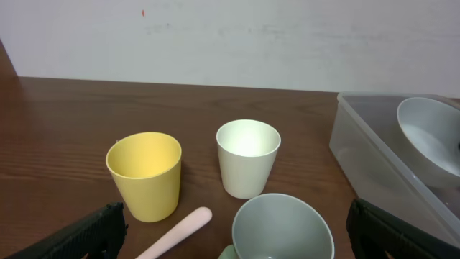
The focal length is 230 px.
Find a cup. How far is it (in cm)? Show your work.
Position in the image: (142, 159)
Edges: (144, 132), (144, 221)
Apparent size = 221 - 132 = 89 px
Real size ~ 10.1 cm
Distance from the camera = focal length * real size / apparent size = 230 * 10.1 / 89 = 26.1 cm
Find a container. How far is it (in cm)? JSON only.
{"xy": [366, 144], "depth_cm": 28.2}
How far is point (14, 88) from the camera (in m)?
0.54
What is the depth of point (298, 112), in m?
0.51
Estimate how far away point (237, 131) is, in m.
0.31
